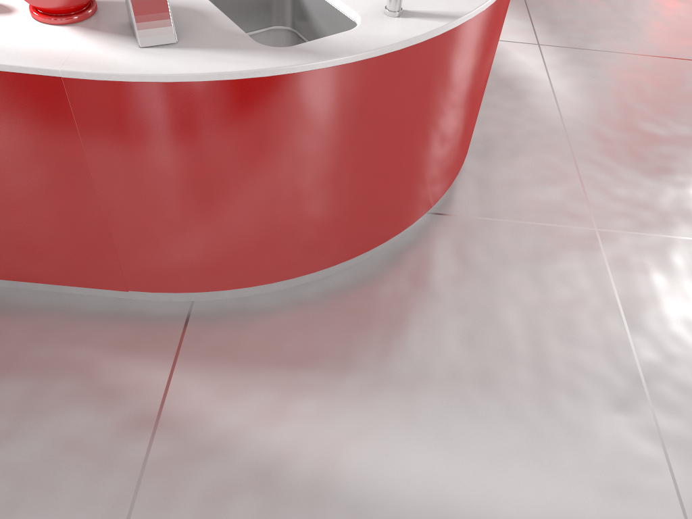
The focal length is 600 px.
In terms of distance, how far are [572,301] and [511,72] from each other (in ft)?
5.09

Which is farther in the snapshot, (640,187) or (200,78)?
(640,187)

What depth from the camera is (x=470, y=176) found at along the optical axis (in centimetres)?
258

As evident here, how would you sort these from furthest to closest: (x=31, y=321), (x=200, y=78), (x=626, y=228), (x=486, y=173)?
(x=486, y=173) → (x=626, y=228) → (x=31, y=321) → (x=200, y=78)

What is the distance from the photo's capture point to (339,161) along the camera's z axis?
5.61 ft

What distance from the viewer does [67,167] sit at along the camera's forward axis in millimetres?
1549

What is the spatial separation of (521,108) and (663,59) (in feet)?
3.66

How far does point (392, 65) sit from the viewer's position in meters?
1.57

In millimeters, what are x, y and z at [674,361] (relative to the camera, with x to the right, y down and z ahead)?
(1099, 341, 2008)

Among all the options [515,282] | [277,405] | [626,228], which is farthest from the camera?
[626,228]

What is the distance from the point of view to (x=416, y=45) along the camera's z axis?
5.18 feet

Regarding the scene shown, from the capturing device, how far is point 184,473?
164 cm

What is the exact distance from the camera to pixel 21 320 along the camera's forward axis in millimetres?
1924

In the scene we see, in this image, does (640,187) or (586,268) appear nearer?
(586,268)

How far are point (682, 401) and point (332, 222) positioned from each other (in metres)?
1.25

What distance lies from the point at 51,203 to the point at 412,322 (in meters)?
1.17

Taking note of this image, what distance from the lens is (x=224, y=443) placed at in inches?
66.9

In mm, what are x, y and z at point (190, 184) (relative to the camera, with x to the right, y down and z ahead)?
(-414, -201, 1599)

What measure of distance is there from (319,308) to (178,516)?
0.78 metres

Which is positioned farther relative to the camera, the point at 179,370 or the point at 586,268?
the point at 586,268

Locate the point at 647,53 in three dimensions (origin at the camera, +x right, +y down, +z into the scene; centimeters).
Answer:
(173, -119, 345)

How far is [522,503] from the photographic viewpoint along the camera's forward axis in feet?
5.41

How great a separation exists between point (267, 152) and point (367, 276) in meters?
0.73
